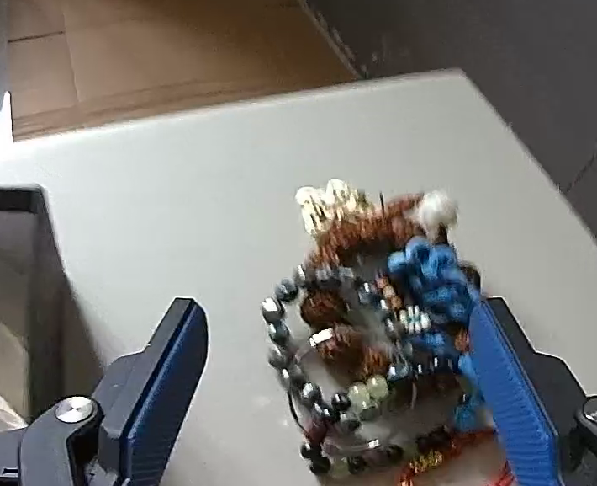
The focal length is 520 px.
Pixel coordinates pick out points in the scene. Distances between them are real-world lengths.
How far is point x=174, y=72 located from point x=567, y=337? 861 millimetres
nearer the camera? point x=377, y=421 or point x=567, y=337 point x=377, y=421
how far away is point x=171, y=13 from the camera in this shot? 1019 millimetres
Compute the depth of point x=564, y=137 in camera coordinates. 644 millimetres
